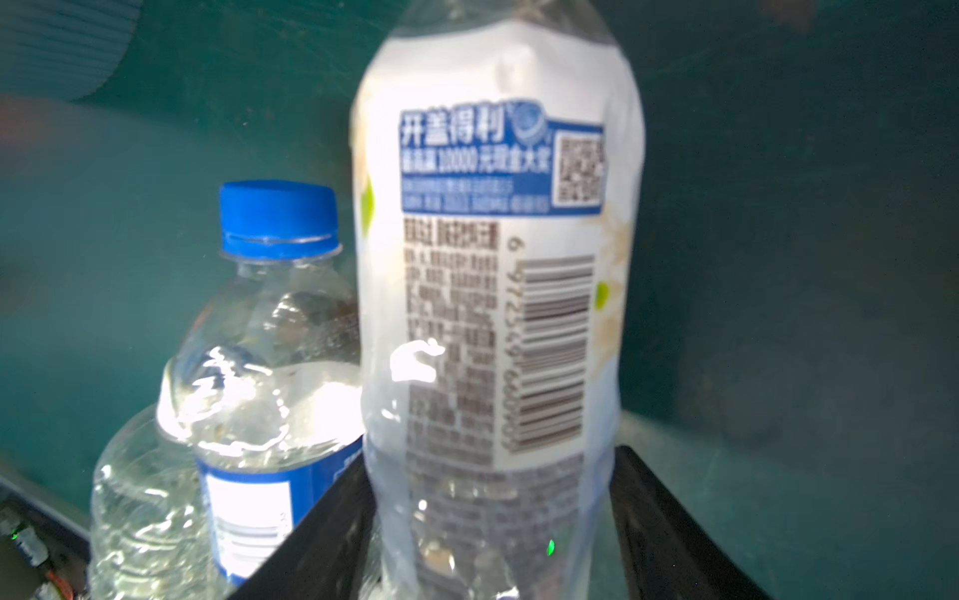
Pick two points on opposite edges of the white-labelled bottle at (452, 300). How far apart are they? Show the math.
Physical span: about 5.3 cm
Endpoints: (359, 300), (625, 300)
Apparent span = 625 - 359 = 266 px
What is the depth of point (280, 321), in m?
0.093
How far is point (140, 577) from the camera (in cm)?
12.4
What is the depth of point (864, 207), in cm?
8.3
